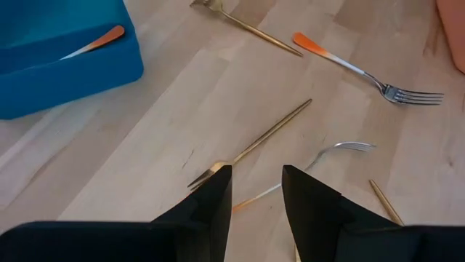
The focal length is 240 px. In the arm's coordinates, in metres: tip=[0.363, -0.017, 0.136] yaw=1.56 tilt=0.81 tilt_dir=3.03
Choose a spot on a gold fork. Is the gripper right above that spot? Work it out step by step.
Gold fork: at (253, 145)
Spot straight below the gripper: (230, 214)
Gap right in the image ≈ 0.026 m
Gap up in the image ≈ 0.074 m
Image right, in the arm's axes = (cos(yaw), sin(yaw)) = (cos(1.56), sin(1.56)) = (0.011, 1.000)
Image up, in the arm's axes = (-sin(yaw), cos(yaw)) = (-1.000, 0.011)
Move = gap right × image right + gap up × image up = 0.026 × (0.011, 1.000) + 0.074 × (-1.000, 0.011) = (-0.074, 0.027) m
Target = tip + move = (0.363, -0.017) + (-0.074, 0.027) = (0.289, 0.010) m
Length of the move = √((-0.074)² + 0.027²) = 0.079 m
Lined up (within 0.02 m)? 0.079 ≥ 0.02, so no
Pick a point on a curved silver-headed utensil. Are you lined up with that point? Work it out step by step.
Curved silver-headed utensil: at (319, 157)
Spot straight below the gripper: (230, 214)
Gap right in the image ≈ 0.101 m
Gap up in the image ≈ 0.063 m
Image right, in the arm's axes = (cos(yaw), sin(yaw)) = (cos(1.56), sin(1.56)) = (0.011, 1.000)
Image up, in the arm's axes = (-sin(yaw), cos(yaw)) = (-1.000, 0.011)
Move = gap right × image right + gap up × image up = 0.101 × (0.011, 1.000) + 0.063 × (-1.000, 0.011) = (-0.062, 0.102) m
Target = tip + move = (0.363, -0.017) + (-0.062, 0.102) = (0.301, 0.085) m
Length of the move = √((-0.062)² + 0.102²) = 0.119 m
Lined up (within 0.02 m)? 0.119 ≥ 0.02, so no
